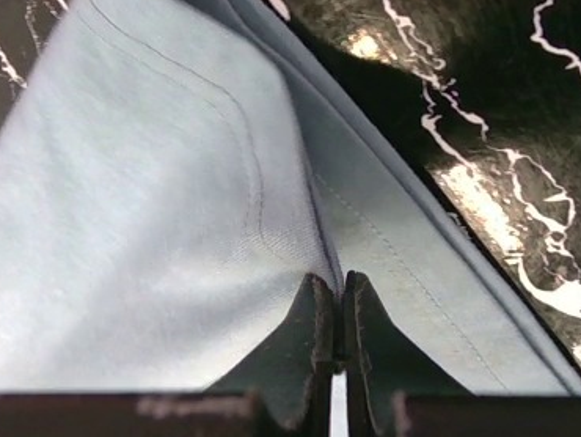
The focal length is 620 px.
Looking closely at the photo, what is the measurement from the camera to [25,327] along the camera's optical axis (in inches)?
9.82

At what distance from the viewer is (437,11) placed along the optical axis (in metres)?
0.13

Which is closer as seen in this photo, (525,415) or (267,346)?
(525,415)

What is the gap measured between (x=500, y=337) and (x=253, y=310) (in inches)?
2.91

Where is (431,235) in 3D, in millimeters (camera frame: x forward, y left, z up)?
(167, -39, -5)

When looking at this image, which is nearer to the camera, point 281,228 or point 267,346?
point 267,346

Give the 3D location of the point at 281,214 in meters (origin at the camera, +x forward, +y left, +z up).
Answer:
(0.163, 0.002, 0.001)

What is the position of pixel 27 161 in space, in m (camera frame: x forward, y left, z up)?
(0.202, 0.083, 0.018)

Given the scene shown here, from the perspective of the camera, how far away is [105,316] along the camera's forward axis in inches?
8.72

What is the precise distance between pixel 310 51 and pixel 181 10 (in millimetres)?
32

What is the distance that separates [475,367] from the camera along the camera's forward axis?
189mm

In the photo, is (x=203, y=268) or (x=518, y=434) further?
(x=203, y=268)

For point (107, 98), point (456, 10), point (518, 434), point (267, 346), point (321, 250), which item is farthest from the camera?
point (107, 98)

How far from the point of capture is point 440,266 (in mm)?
172

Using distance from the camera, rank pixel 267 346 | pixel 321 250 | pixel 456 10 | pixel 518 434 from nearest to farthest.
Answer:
pixel 518 434 → pixel 267 346 → pixel 456 10 → pixel 321 250

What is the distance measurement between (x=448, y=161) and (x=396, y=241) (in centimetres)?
3.1

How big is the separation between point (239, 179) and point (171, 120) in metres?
0.03

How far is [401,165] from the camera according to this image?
0.16 meters

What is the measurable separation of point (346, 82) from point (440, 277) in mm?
63

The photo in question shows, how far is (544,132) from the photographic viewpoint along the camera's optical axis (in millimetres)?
138

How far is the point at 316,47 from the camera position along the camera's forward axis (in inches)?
5.86

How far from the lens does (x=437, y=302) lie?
18.1cm

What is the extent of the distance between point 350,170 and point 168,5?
0.06 meters
